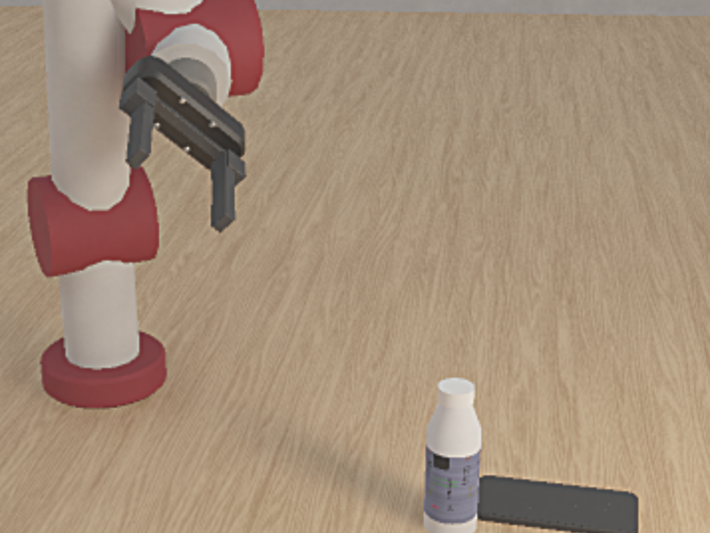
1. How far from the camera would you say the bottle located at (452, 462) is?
roughly 1.06 m
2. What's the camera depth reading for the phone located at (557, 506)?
roughly 1.12 m
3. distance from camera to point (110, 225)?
roughly 1.23 m
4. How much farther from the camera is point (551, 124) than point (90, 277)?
roughly 1.03 m
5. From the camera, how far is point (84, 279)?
roughly 1.26 m
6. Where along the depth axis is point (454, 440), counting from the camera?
roughly 1.05 m
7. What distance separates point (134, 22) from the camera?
roughly 1.13 m
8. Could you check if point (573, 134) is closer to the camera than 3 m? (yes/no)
yes
